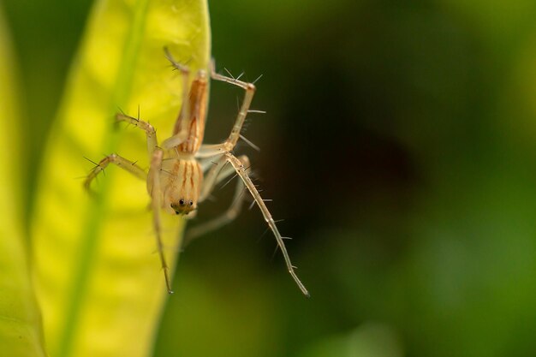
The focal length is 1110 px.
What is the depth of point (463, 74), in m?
0.075
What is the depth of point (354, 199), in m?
0.074
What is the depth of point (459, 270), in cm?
6.8
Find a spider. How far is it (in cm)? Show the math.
Pixel: (193, 163)
Edges: (164, 48), (308, 296)
Span in pixels = √((308 − 164)² + (296 − 48)²) = 287 px
Real span ≈ 1.5 cm
Depth = focal length × real span / span in pixels = 1110 × 1.5 / 287 = 5.8 cm
